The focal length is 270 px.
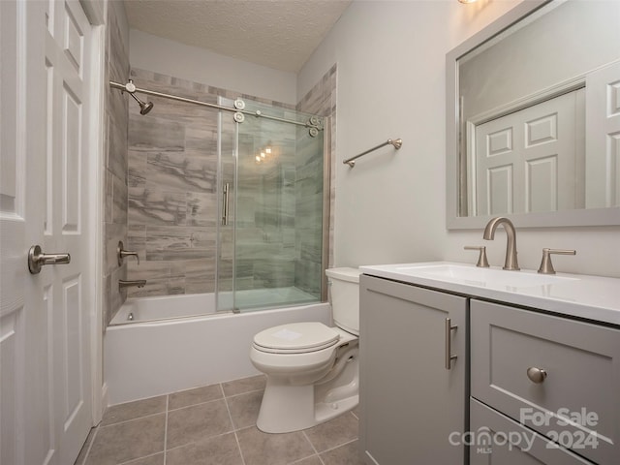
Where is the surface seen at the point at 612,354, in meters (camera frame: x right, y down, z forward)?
(0.49, 0.20, 0.44)

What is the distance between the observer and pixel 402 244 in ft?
4.96

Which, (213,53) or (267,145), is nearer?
(267,145)

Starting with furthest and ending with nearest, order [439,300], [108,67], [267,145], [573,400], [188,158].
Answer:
1. [188,158]
2. [267,145]
3. [108,67]
4. [439,300]
5. [573,400]

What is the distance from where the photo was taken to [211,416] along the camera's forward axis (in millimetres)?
1421

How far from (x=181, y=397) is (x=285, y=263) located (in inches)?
42.8

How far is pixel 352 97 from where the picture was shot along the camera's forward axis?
197 centimetres

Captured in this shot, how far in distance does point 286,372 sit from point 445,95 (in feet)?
4.93

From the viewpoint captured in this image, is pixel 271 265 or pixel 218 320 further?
pixel 271 265

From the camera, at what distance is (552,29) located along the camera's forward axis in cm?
94

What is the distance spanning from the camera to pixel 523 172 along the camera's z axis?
102 cm

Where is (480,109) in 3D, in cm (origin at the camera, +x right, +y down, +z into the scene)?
(73, -52, 116)

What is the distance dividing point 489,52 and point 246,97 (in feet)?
7.26

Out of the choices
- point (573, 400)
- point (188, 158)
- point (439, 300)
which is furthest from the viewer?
point (188, 158)

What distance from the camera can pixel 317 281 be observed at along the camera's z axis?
2217 millimetres

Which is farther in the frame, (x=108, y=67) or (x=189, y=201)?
(x=189, y=201)

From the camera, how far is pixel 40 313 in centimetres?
82

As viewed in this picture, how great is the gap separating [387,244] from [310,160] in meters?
1.03

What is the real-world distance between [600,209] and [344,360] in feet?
4.19

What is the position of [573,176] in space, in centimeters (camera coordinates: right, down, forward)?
(86, -18, 88)

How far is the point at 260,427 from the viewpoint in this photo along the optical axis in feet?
4.34

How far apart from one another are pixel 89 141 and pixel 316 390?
173 centimetres

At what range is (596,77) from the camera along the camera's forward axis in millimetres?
835
